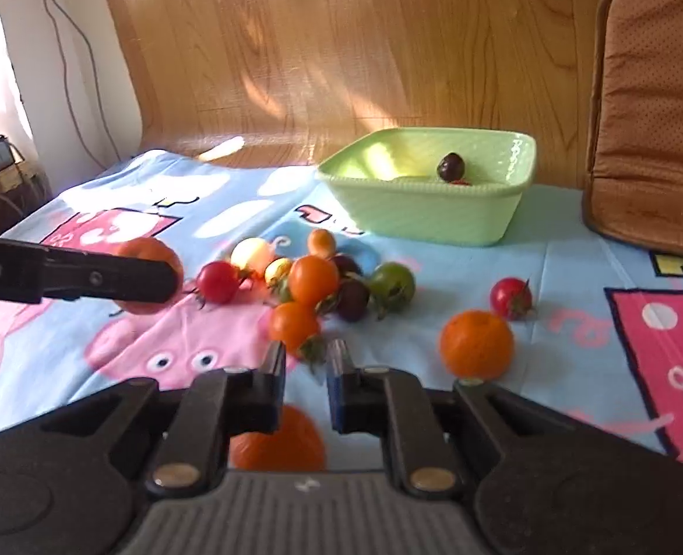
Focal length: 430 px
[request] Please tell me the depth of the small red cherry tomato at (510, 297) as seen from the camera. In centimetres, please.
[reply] 23 cm
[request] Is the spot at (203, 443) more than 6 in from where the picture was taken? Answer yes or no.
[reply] no
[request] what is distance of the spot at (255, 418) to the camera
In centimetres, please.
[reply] 10 cm
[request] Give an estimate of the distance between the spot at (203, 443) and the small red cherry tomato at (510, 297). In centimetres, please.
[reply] 21 cm
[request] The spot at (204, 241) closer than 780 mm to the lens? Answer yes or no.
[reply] yes
